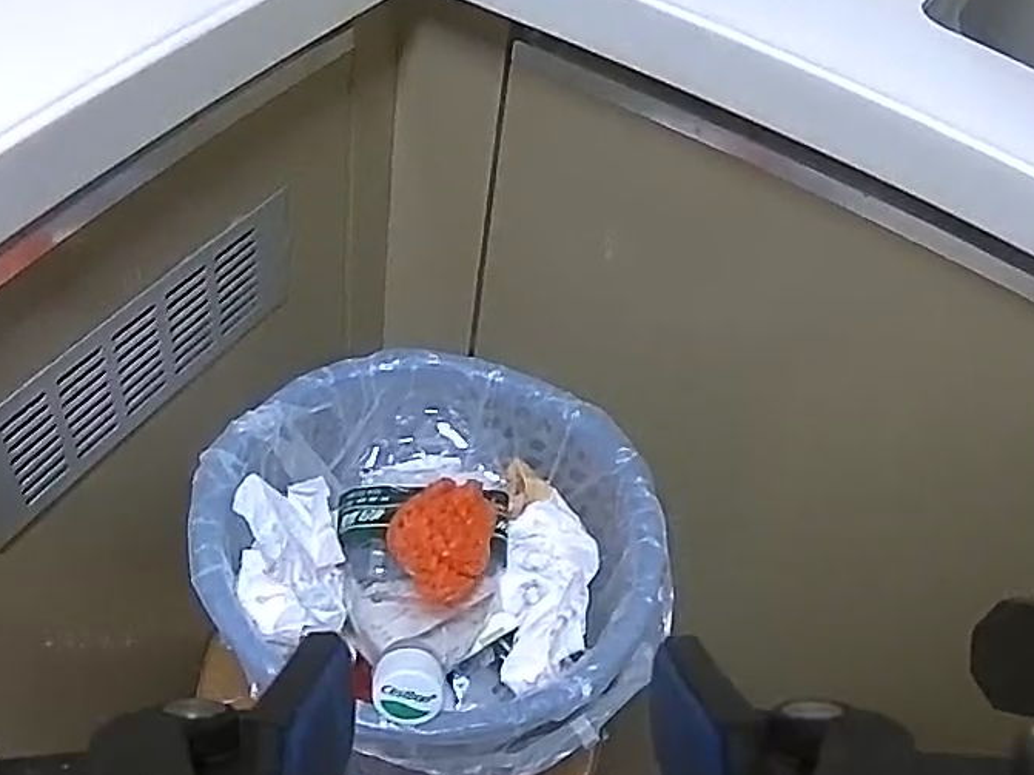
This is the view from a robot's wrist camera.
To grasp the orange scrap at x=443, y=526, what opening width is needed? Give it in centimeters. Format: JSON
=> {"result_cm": 5.3}
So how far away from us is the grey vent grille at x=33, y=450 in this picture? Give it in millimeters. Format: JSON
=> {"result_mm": 508}
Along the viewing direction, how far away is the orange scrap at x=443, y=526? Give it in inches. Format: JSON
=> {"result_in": 21.9}
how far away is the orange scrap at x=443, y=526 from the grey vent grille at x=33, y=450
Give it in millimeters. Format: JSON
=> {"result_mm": 200}
